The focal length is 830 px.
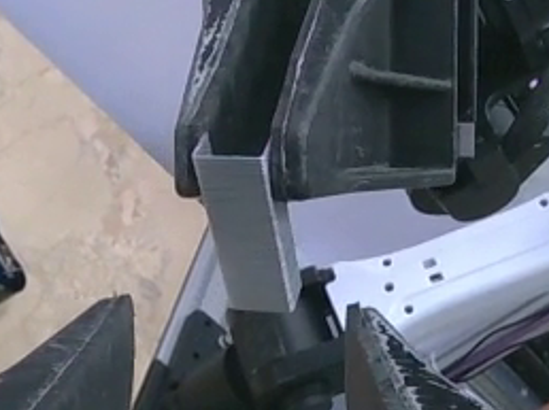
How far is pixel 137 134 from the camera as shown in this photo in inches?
31.81

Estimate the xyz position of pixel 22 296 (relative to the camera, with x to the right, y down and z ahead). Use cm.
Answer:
(-16.8, 6.1, 55.6)

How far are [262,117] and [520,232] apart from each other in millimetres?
383

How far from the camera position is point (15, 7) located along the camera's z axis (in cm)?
75.9

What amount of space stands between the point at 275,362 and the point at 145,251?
0.22m

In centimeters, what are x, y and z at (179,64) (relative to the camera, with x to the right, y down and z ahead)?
(-8.7, -13.0, 76.7)

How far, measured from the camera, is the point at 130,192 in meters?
0.72

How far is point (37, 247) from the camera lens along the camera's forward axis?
1.944 feet

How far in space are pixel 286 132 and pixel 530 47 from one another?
186 mm

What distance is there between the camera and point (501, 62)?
1.031 ft

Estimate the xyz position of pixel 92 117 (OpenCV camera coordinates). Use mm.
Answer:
(-162, -78, 740)

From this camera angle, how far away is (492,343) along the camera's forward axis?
0.84 meters

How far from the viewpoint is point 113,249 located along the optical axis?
2.158 ft

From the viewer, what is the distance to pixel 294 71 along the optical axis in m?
0.15

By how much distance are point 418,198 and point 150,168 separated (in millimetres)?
448

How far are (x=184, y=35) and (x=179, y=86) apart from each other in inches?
1.98

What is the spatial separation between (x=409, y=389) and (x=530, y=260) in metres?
0.43

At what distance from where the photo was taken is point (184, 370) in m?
0.61
